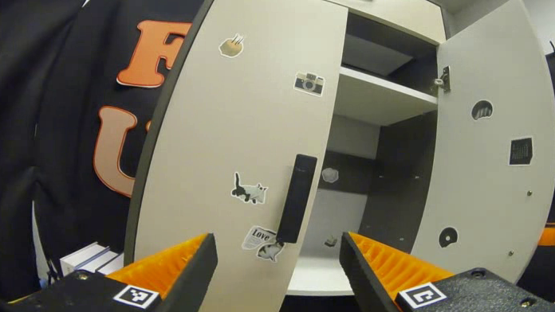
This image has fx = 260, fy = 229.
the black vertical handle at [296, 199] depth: 356 mm
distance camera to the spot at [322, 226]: 749 mm
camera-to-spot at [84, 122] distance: 729 mm
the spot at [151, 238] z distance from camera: 357 mm
